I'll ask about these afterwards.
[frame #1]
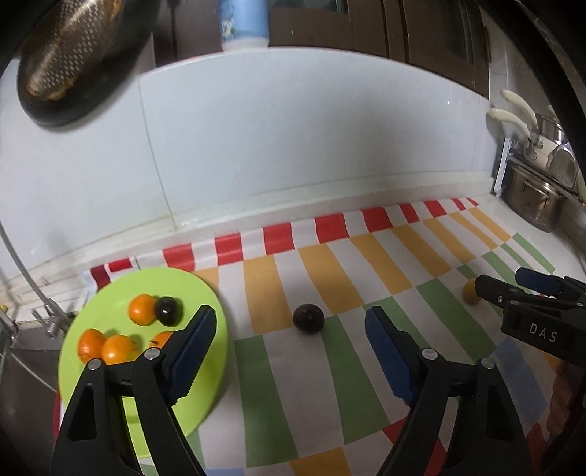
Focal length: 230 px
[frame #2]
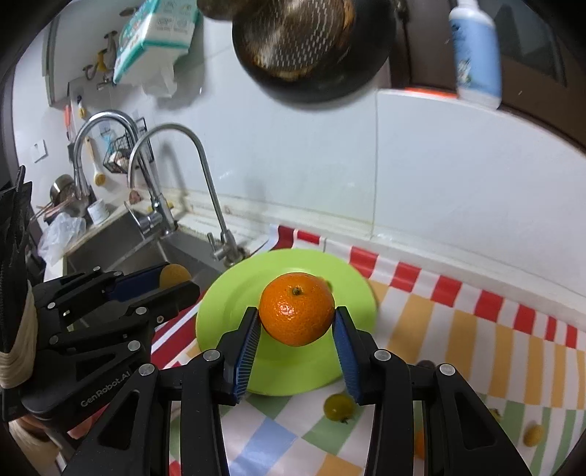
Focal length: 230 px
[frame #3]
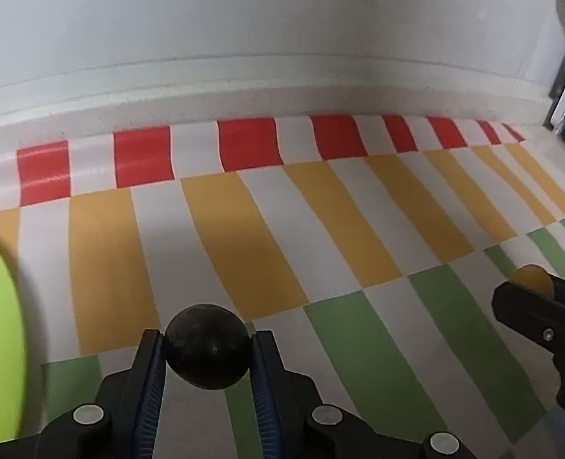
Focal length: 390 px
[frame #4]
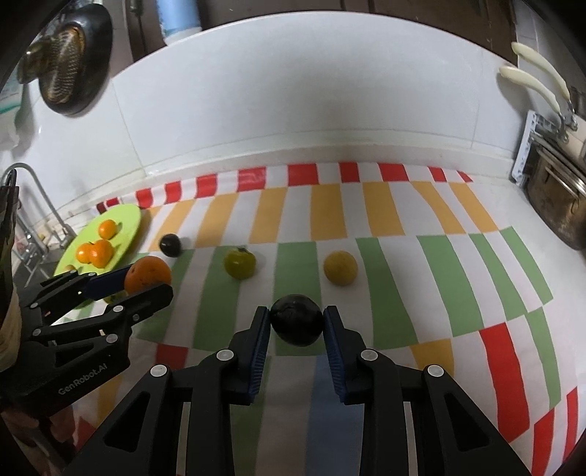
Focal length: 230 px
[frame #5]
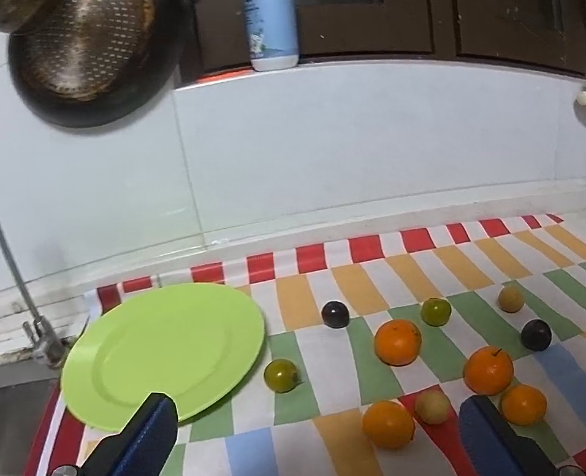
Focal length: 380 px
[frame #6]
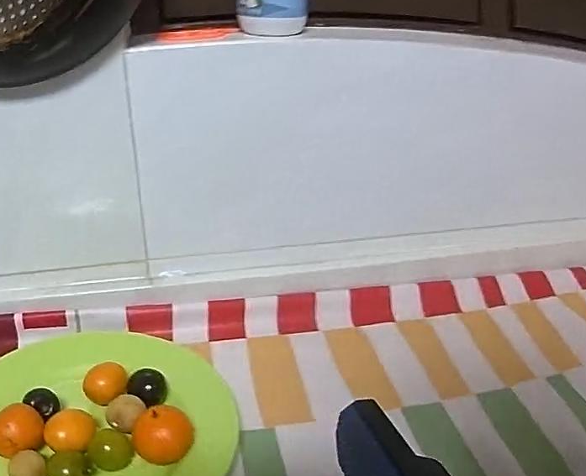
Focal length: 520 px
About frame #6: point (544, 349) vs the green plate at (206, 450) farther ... point (544, 349)
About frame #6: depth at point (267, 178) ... 44.5 centimeters
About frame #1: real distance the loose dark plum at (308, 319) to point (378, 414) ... 10.0 centimeters
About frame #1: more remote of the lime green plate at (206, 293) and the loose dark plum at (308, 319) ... the lime green plate
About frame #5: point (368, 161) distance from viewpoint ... 48.4 centimeters
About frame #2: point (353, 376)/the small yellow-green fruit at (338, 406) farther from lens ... the small yellow-green fruit at (338, 406)
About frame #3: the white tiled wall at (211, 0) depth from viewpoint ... 21.6 centimeters
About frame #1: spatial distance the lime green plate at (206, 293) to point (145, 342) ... 8.5 centimeters
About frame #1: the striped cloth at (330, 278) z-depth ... 24.3 centimeters
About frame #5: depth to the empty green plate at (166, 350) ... 35.9 centimeters
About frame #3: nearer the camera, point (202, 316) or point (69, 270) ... point (202, 316)
